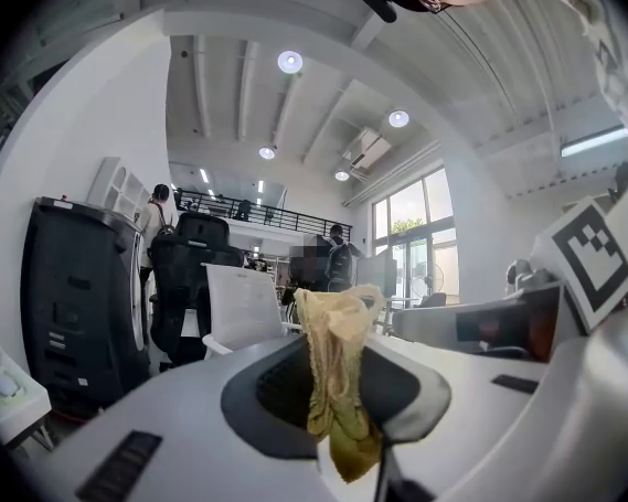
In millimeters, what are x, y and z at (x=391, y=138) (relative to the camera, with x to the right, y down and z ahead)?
(2326, -3515, 4276)

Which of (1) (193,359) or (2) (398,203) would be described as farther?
(2) (398,203)

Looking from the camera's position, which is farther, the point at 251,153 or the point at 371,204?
the point at 371,204

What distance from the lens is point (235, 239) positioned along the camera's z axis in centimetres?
535.3

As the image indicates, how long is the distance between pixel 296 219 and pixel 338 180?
8.239 feet

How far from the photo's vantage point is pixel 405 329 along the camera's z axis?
0.11 meters

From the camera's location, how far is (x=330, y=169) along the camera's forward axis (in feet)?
20.47

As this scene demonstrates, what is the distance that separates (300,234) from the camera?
19.178 ft

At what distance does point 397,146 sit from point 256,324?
6.04m

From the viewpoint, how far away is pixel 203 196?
4944 mm

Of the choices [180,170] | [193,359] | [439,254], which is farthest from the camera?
[180,170]

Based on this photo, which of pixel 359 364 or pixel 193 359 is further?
pixel 193 359

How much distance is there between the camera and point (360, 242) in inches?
254.45

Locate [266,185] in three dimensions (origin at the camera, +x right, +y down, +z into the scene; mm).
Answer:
(-1802, -2443, 5993)

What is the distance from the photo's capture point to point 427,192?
422.6 centimetres

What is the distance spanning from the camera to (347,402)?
0.07m

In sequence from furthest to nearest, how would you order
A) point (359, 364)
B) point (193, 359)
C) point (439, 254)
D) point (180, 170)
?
point (180, 170) > point (439, 254) > point (193, 359) > point (359, 364)

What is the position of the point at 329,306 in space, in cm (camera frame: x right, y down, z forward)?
(0.9, 3.3, 9.5)

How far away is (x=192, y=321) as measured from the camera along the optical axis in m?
0.75

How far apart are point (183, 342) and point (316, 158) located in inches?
255.00

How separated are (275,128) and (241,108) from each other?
4.133 ft

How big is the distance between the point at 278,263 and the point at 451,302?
537.4 cm

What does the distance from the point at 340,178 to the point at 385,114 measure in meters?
2.56
